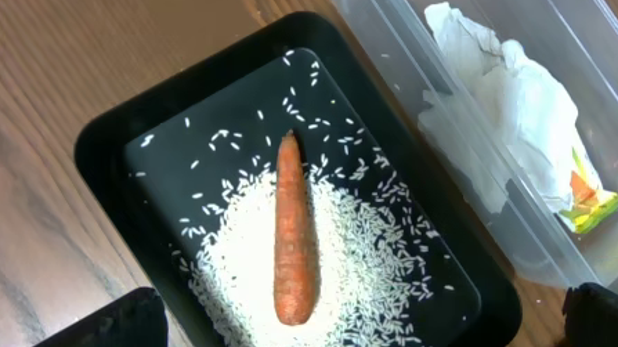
**Question:** Please say distance from gripper finger tip until the black tray at (x=143, y=179). Reply in plain English.
**Answer:** The straight-line distance between the gripper tips and the black tray at (x=143, y=179) is 0.257 metres.

**Question:** In this picture, how far from the camera is the carrot at (x=293, y=246)? Reply in plain English.
**Answer:** From the viewpoint of this photo, the carrot at (x=293, y=246) is 0.292 metres away.

**Question:** Please say if the carrot at (x=293, y=246) is on the left or right of the tool. Reply in plain English.
**Answer:** Aligning the TCP with the carrot at (x=293, y=246) requires a shift to the left.

